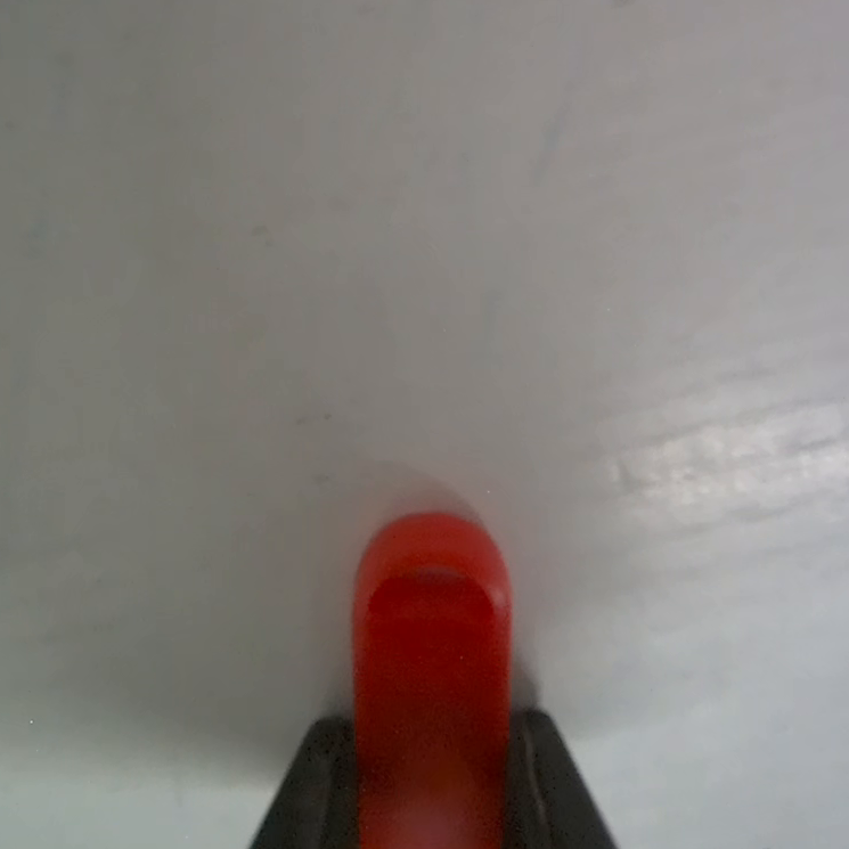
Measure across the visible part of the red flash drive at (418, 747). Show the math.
True size ≈ 1.6 cm
Edge pixels: (355, 747), (504, 749)
Apparent size = √((504 - 355)² + (749 - 747)²) = 149 px
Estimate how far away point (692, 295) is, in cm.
6.9
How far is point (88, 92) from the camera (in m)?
0.062
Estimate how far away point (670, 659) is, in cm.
8.4
